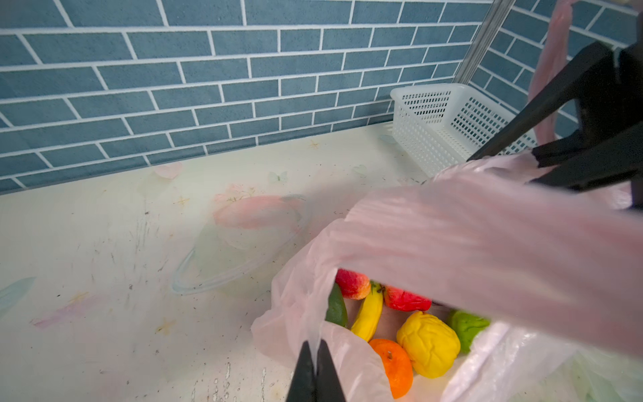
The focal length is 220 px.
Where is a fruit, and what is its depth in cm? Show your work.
Pixel: (429, 341)
Opposite edges: (412, 364), (444, 323)
Size in the image = sqrt((444 - 412)**2 + (364 - 323)**2) = 52 px
Actual size ~ 6.0 cm
Depth = focal length * actual size / size in the image = 220 * 6.0 / 52 = 25.4 cm
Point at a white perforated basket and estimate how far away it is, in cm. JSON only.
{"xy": [447, 119], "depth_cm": 68.5}
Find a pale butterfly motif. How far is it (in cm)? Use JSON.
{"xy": [275, 179], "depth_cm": 49.1}
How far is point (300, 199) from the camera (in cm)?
46.5
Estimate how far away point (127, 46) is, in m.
0.37
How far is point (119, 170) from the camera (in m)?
0.49
